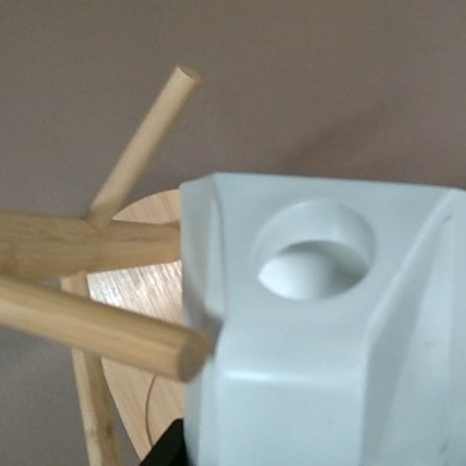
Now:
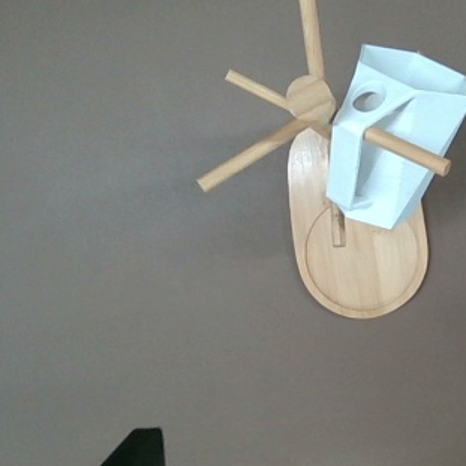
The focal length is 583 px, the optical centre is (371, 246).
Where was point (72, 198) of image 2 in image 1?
out of view
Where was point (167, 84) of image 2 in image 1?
out of view
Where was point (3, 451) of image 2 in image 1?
out of view
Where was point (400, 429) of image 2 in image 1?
out of view
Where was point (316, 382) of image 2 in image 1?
out of view
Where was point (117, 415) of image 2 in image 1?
out of view
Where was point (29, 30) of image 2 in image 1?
out of view
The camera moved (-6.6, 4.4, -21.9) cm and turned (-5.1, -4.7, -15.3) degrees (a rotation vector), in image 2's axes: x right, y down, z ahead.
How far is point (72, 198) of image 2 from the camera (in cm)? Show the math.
In image 1: out of view, so can't triangulate
Depth by eye ≈ 61.7 cm
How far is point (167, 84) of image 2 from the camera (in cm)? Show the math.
In image 1: out of view, so can't triangulate
Depth by eye ≈ 60.2 cm
